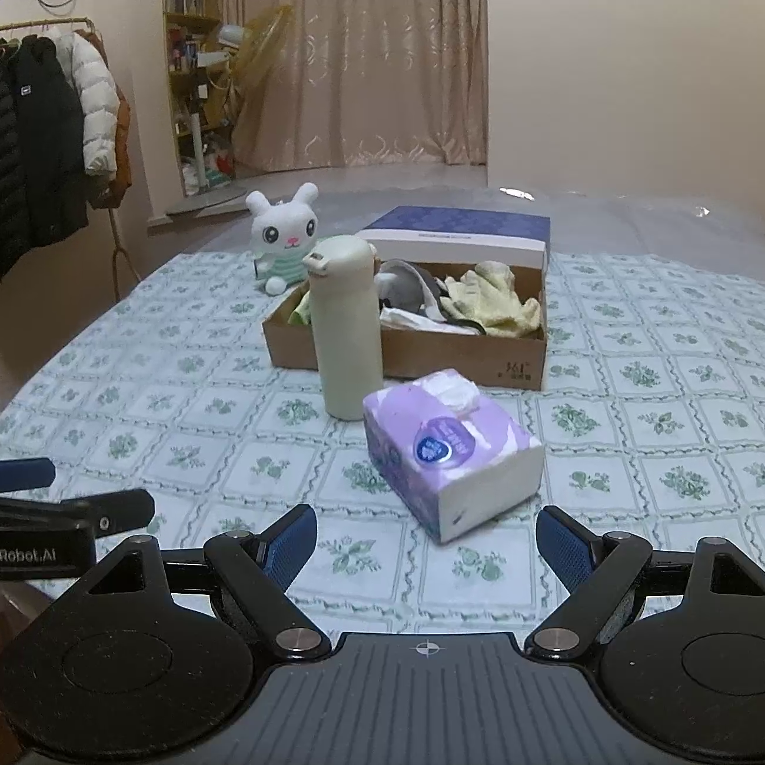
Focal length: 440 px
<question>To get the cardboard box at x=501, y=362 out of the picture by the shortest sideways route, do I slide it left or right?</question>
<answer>right</answer>
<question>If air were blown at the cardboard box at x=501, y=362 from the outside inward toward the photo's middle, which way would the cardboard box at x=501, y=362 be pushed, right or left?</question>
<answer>left</answer>
